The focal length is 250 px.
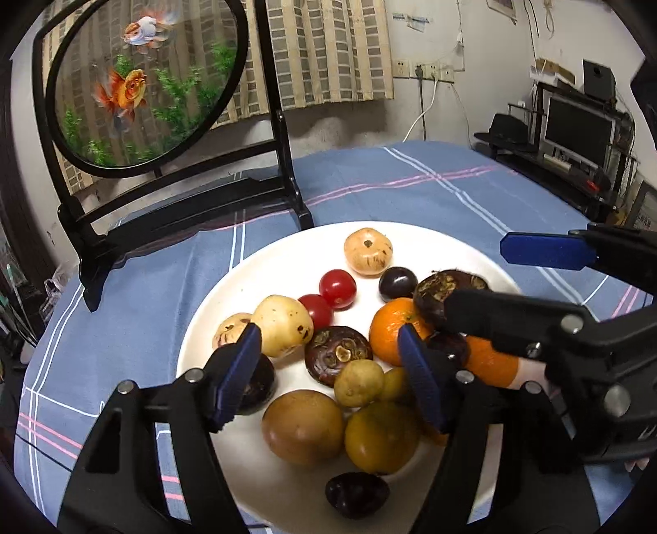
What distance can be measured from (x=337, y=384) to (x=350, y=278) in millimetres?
90

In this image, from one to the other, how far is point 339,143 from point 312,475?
1034mm

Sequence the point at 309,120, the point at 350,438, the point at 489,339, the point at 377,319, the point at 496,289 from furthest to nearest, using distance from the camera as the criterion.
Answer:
the point at 309,120, the point at 496,289, the point at 377,319, the point at 350,438, the point at 489,339

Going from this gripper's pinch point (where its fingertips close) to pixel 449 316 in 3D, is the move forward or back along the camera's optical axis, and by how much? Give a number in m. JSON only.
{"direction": "back", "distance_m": 0.046}

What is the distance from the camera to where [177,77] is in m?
0.20

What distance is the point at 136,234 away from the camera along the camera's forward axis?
0.29 metres

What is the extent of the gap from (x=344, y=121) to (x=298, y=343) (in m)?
0.96

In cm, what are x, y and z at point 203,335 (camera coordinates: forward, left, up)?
(16.9, 9.5, -5.7)

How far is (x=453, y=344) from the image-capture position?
116mm

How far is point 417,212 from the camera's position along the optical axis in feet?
0.97

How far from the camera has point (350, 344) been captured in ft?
0.49

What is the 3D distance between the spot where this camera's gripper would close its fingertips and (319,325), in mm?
42

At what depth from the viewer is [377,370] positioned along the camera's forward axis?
0.12 meters

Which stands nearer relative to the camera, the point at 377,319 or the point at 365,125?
the point at 377,319

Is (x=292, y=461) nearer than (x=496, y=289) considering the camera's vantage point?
Yes

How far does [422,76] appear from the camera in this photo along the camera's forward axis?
82.3 centimetres

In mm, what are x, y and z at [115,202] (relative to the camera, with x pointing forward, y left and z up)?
(250, 296, 80)

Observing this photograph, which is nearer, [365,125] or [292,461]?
[292,461]

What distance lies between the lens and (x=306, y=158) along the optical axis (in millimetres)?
495

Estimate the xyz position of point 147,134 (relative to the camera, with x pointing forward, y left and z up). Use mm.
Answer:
(227, 228, 158)

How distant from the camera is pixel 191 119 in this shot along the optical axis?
0.794 feet

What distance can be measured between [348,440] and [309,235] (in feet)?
0.60

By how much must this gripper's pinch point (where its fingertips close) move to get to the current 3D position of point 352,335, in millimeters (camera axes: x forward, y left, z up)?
(25, -16, -13)

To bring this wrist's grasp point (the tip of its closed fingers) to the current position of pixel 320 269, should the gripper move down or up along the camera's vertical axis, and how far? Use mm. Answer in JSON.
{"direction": "up", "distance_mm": 26}

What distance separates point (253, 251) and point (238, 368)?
21.9 cm

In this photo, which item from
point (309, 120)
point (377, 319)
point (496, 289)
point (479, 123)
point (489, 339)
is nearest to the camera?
point (489, 339)

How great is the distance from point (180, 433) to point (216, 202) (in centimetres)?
31.5
